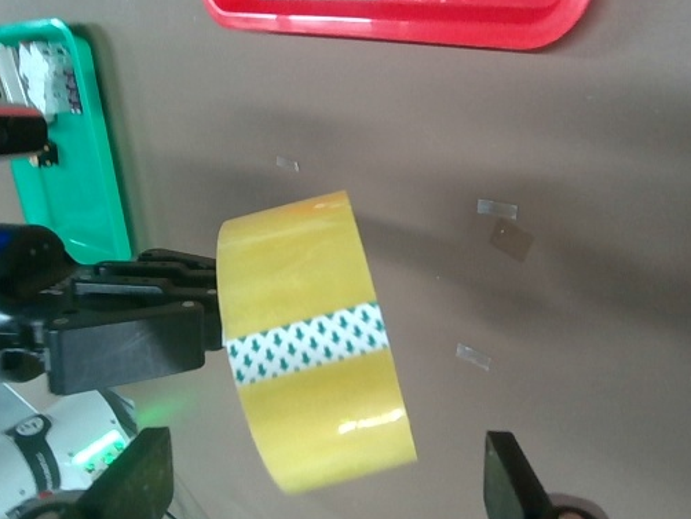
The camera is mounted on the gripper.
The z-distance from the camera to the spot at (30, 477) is 33.3 inches.
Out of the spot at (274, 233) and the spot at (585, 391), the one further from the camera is the spot at (585, 391).
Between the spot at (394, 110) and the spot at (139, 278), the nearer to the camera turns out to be the spot at (139, 278).
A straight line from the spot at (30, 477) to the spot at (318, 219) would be 34.0 inches long.
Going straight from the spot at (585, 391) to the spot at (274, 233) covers 11.4 inches.
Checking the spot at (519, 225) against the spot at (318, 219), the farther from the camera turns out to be the spot at (519, 225).
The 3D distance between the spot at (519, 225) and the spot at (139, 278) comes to 10.1 inches.
